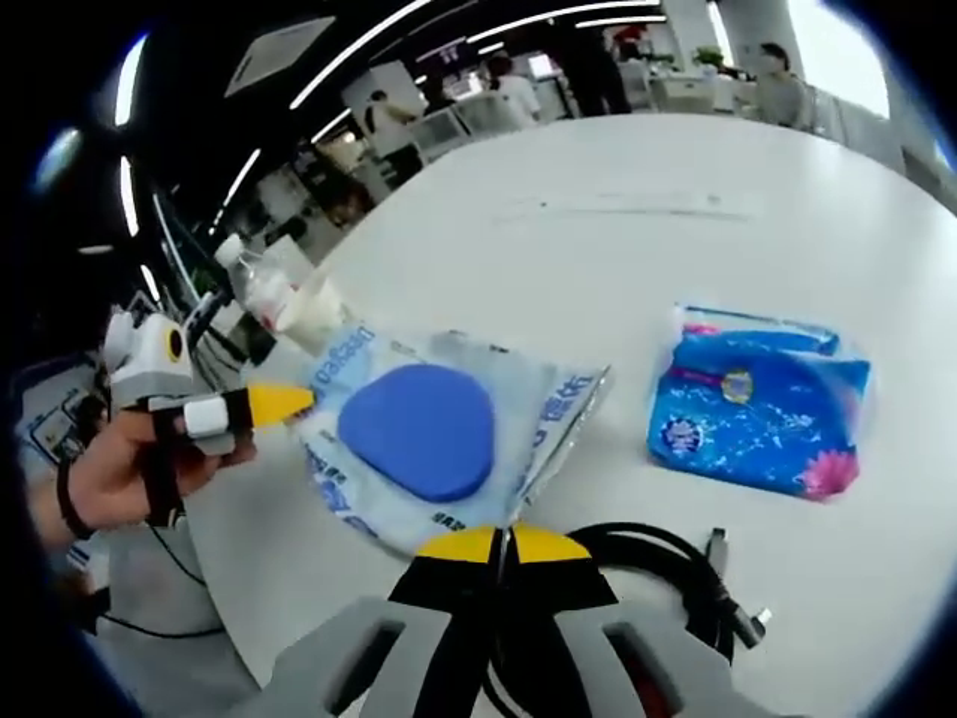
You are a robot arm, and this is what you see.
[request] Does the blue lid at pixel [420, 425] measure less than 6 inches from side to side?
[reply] Yes.
